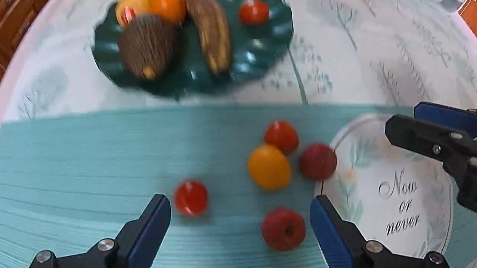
Q: Could you tell me the width of the orange at 269,168, in cm? Digits only.
A: 3.1
Q: Report the point-to-point distance between the orange at 269,168 and the banana at 203,8. Answer in cm. Digits only.
A: 18.2
